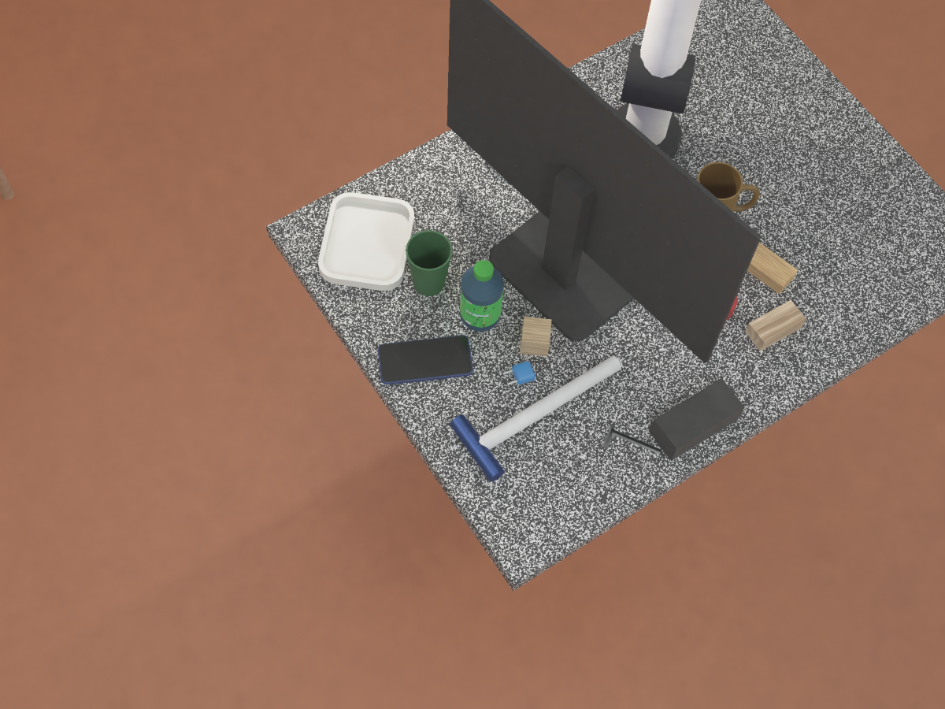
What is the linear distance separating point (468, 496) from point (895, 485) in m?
1.280

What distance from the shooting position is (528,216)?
2.262 metres

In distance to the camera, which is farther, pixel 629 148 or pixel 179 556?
pixel 179 556

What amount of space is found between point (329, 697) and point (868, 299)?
1.297 metres

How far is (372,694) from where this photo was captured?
2691 millimetres

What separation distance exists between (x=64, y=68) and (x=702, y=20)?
1683 mm

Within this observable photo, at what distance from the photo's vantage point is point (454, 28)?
78.05 inches

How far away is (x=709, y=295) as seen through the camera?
189.1 centimetres

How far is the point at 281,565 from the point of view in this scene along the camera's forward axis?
2.802 m

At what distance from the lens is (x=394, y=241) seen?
222.8 centimetres

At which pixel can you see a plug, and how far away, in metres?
(521, 373), 2.111 metres

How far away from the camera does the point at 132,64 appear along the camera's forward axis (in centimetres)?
336.0

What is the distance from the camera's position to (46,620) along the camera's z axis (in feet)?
8.976

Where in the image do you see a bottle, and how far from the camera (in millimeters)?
(481, 296), 2069 millimeters

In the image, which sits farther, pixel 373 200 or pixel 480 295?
pixel 373 200

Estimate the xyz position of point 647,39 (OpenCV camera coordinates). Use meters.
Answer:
(0.273, -0.490, 2.106)

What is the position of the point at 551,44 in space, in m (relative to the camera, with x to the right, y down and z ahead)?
(0.201, -0.785, 3.429)

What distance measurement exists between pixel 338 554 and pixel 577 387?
0.920 meters

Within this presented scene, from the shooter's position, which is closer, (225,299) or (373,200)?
(373,200)
